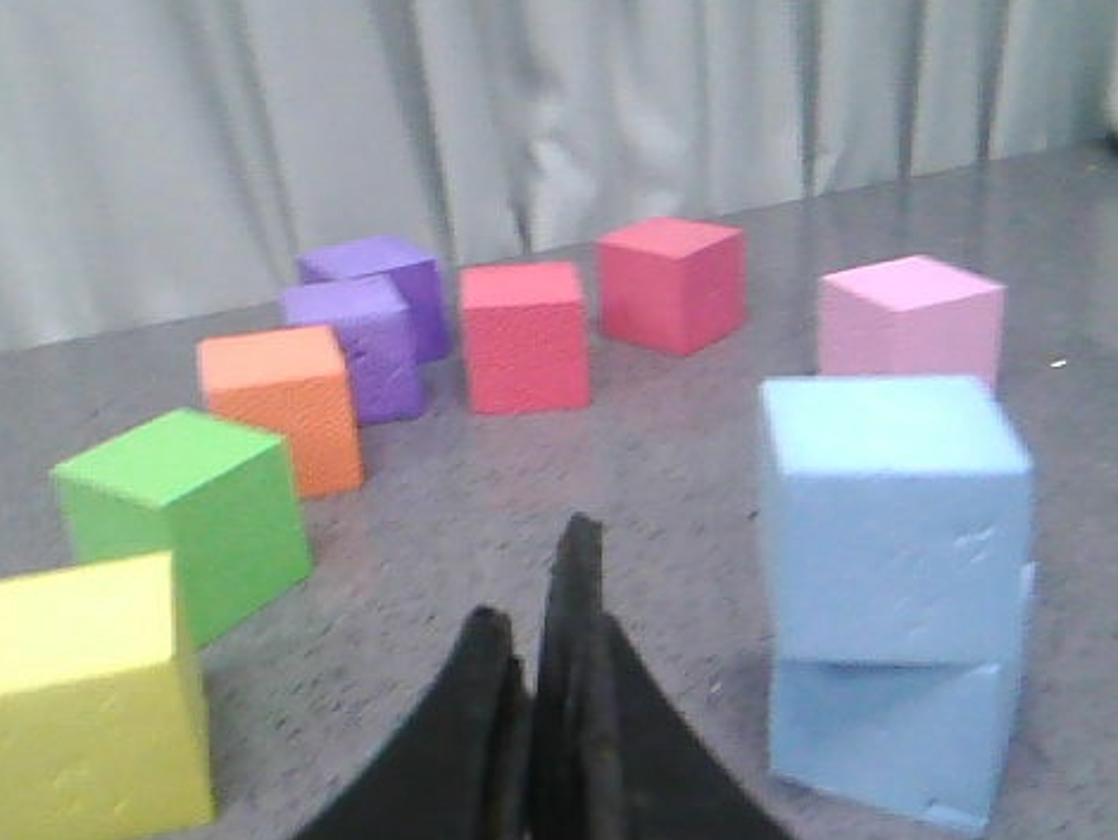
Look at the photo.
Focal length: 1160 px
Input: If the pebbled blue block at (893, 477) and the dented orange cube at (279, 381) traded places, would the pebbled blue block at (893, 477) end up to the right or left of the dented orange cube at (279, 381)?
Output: Left
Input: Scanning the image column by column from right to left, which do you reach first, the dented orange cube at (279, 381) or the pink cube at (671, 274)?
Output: The pink cube
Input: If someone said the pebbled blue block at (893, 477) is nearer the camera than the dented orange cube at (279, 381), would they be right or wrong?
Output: Right
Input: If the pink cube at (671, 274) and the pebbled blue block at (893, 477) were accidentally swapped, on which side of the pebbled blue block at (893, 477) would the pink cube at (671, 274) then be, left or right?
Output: Right
